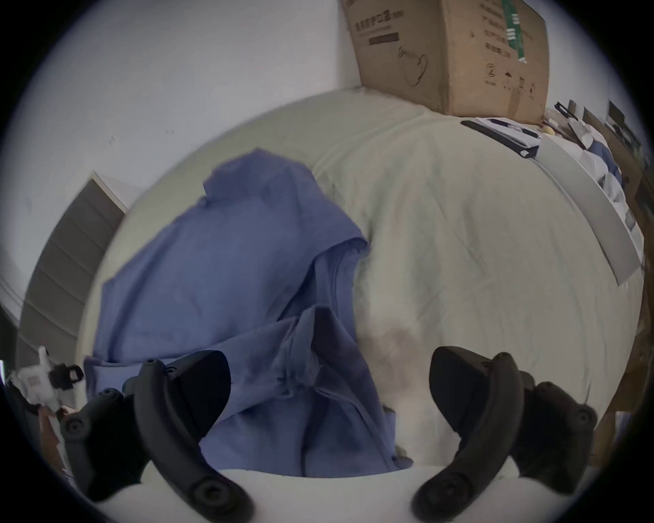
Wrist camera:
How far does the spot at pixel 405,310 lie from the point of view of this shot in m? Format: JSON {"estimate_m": 0.135}
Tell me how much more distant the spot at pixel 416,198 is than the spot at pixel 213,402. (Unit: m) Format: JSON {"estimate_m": 0.115}
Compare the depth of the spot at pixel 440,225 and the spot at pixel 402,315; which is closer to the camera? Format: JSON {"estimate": "spot at pixel 402,315"}
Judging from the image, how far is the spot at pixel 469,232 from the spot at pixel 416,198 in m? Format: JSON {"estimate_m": 0.067}
